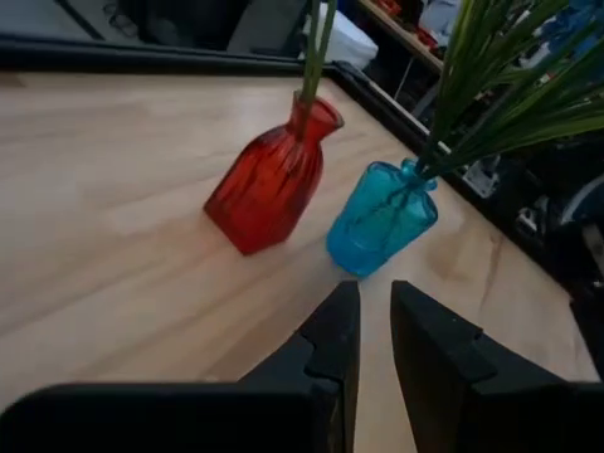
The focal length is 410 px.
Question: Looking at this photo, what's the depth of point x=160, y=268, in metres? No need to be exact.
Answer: 0.26 metres

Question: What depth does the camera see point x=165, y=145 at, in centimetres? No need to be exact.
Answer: 34 centimetres

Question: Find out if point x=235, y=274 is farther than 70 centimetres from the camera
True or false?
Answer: false

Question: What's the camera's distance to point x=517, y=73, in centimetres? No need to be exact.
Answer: 24 centimetres

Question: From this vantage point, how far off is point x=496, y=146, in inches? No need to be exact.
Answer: 10 inches

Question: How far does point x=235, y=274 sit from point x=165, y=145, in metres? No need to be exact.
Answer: 0.13 metres

